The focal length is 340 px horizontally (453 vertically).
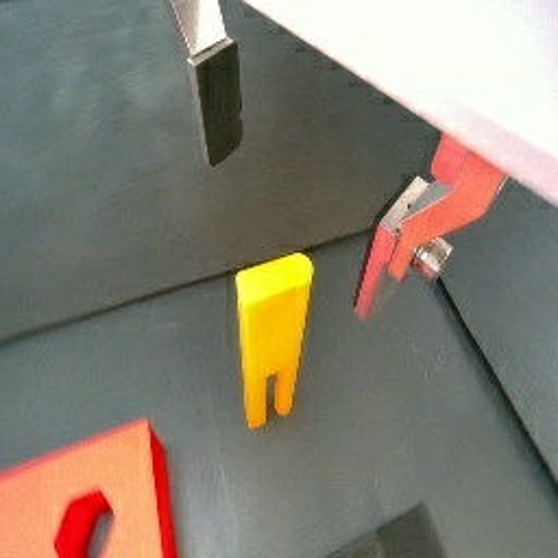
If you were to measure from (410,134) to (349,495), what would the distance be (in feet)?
0.934

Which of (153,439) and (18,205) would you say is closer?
(153,439)

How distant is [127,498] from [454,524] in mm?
240

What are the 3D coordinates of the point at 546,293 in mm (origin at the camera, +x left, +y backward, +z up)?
(-237, -292, -9)

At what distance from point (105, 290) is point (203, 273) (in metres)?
0.093

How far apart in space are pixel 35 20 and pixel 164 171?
13.1 centimetres

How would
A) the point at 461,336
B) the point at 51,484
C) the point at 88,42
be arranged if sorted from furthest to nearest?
the point at 461,336
the point at 88,42
the point at 51,484

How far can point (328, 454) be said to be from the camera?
0.917ft

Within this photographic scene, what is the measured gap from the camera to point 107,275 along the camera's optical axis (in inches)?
12.70

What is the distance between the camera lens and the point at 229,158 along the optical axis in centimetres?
33.1

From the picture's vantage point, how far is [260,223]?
0.349m

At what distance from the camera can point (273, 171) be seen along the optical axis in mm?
344

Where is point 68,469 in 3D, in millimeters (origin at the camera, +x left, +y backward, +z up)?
(134, -222, -95)

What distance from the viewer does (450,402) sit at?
303mm

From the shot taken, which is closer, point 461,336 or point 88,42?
point 88,42

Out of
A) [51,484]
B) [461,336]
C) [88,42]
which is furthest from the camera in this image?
[461,336]

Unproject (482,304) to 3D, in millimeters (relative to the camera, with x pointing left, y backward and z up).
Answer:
(-201, -322, -18)

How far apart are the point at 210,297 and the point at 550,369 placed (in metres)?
0.304

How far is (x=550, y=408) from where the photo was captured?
27.6 cm

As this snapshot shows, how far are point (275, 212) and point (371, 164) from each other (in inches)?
4.46

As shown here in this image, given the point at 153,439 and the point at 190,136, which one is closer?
the point at 153,439

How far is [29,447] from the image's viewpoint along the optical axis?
27.4 cm

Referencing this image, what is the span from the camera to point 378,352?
323mm
